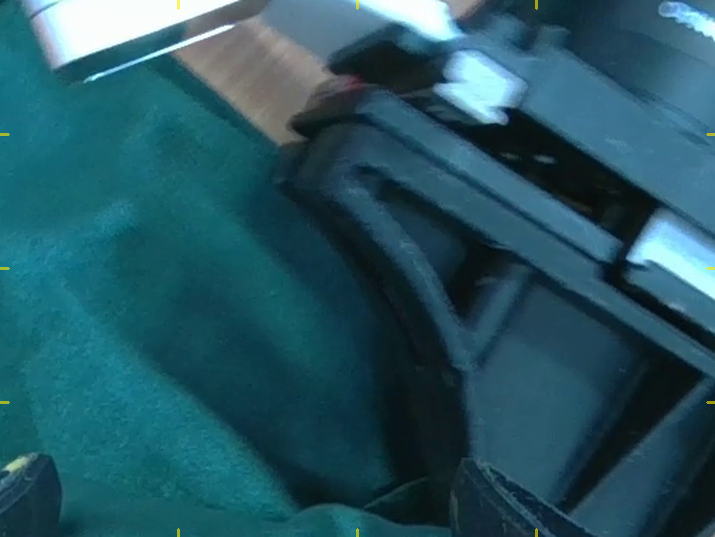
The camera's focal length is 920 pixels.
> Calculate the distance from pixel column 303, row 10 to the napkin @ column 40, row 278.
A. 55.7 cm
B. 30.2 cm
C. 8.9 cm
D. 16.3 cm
C
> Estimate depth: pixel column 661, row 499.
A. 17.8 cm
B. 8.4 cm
A
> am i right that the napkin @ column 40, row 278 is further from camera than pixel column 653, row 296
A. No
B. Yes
B
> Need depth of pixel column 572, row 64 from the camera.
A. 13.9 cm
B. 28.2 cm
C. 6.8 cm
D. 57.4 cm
A
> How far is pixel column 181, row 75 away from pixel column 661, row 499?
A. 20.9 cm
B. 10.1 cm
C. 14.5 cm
C
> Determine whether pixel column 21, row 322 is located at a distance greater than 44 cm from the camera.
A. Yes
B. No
B
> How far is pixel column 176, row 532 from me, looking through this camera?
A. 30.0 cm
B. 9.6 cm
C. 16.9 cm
C
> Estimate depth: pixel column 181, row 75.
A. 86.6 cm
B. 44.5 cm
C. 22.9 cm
C
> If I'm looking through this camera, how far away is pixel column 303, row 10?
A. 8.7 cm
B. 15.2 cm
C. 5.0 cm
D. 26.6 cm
B
